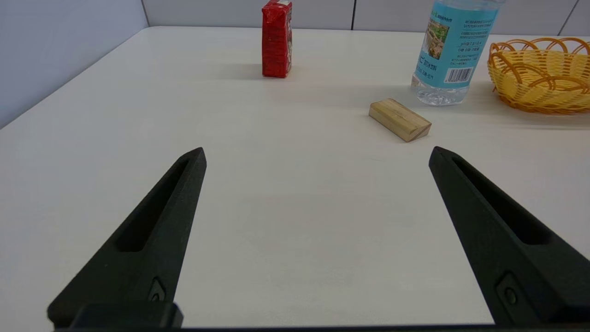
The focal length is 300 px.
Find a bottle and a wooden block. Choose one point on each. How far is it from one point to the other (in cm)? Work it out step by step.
Bottle: pixel (462, 17), depth ≈ 29.5 cm
Wooden block: pixel (392, 114), depth ≈ 31.2 cm
Difference in the image plane ≈ 11.5 cm
Depth difference = 31.2 - 29.5 = 1.7 cm
Distance = √(difference in the image plane² + depth difference²) = √(11.5² + 1.7²) = 11.6 cm
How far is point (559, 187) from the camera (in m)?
0.25
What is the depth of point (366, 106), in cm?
35.8
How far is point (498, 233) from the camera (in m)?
0.08
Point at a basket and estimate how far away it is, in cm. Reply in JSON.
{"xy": [533, 73], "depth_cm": 36.7}
